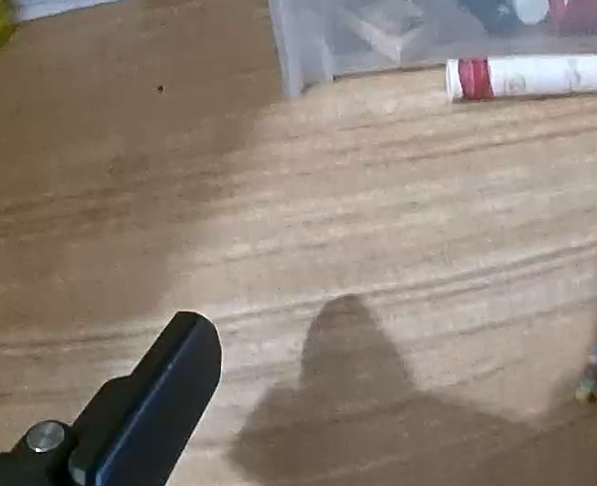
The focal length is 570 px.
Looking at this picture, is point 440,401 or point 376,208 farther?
point 376,208

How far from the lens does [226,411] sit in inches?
5.82

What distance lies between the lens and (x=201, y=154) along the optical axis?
0.676ft

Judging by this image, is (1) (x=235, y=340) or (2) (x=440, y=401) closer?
(2) (x=440, y=401)

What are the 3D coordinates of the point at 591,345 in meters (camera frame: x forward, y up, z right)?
(0.136, -0.030, 0.077)

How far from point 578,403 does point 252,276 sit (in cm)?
9.9

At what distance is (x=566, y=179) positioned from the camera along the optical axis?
0.555ft

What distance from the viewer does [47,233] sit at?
197 millimetres

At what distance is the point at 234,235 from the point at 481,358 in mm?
85

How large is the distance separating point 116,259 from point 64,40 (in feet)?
0.53

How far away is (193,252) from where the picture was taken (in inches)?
7.11

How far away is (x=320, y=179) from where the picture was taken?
7.42 inches

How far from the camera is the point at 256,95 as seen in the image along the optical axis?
221 millimetres

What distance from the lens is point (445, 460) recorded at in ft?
0.42

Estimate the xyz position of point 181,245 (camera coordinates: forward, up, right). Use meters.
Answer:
(0.183, -0.002, -0.039)

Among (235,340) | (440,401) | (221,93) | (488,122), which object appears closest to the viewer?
(440,401)

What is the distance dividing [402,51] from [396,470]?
15.1 cm

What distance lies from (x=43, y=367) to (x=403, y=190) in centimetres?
13.1

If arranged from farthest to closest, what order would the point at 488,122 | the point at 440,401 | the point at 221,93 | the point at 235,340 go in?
the point at 221,93
the point at 488,122
the point at 235,340
the point at 440,401

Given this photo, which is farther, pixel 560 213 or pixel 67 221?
pixel 67 221

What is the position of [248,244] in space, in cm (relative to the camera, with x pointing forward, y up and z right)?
(17.9, -0.1, -1.6)

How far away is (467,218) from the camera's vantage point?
0.17 metres

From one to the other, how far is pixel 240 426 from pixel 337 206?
76 mm
